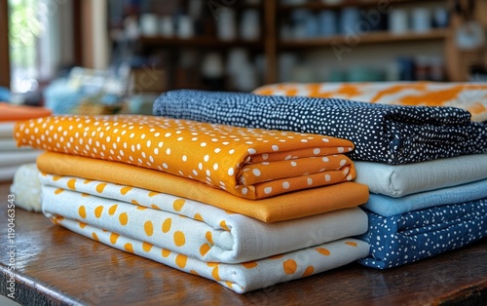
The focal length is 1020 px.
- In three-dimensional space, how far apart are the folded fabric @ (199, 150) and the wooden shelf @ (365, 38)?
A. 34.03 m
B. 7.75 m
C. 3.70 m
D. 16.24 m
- C. 3.70 m
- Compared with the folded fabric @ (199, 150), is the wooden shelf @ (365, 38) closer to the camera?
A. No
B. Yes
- A. No
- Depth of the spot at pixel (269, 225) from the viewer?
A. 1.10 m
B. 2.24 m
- A. 1.10 m
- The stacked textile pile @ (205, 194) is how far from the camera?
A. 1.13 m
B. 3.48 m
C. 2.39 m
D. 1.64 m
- A. 1.13 m
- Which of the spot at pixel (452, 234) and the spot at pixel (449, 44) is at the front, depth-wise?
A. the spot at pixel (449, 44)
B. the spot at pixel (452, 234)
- B. the spot at pixel (452, 234)
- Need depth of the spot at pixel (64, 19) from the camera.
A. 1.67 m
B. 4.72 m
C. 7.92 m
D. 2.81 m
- B. 4.72 m
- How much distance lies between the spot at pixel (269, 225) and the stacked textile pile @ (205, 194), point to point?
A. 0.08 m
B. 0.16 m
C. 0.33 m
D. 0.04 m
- A. 0.08 m
